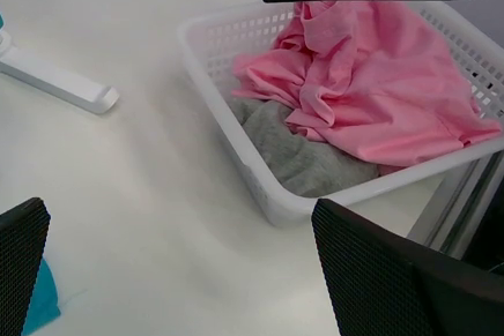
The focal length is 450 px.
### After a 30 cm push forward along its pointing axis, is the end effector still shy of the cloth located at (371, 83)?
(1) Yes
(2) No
2

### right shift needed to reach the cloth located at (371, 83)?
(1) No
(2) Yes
2

